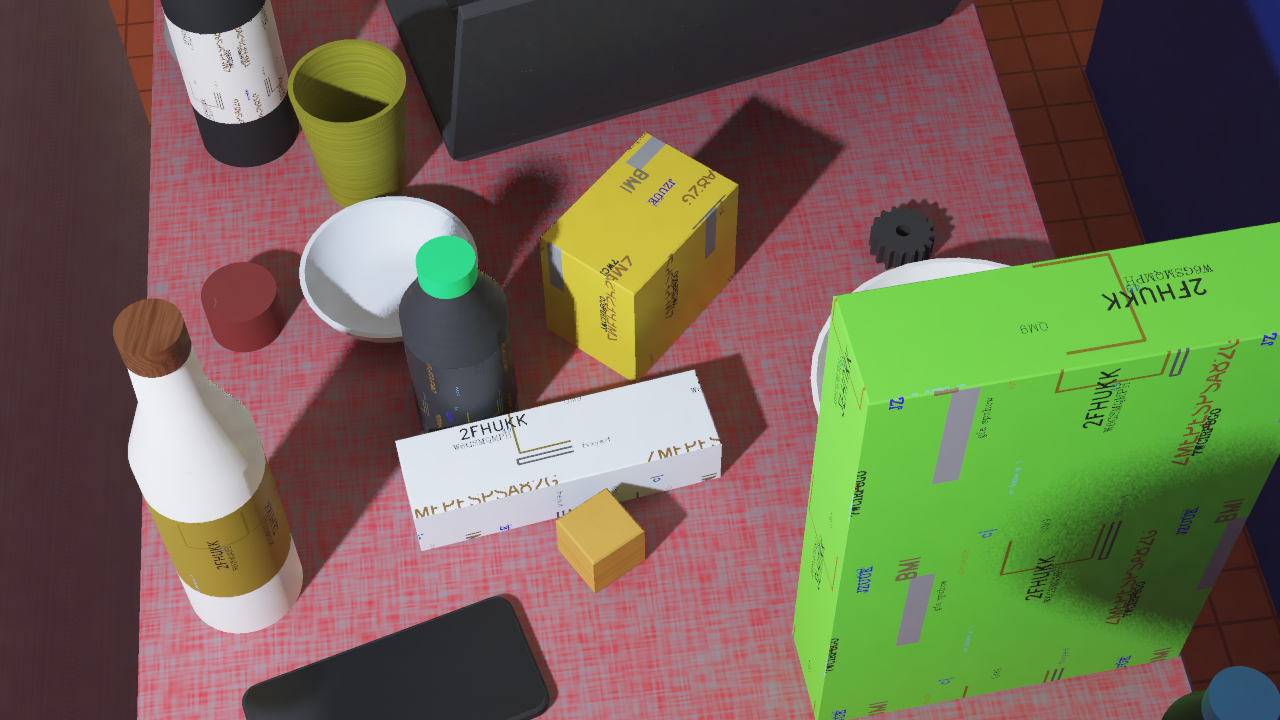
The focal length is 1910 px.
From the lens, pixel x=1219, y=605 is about 69.0 in away.
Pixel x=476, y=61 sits 40.3 in from the camera.
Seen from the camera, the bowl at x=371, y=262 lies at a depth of 44.1 in.
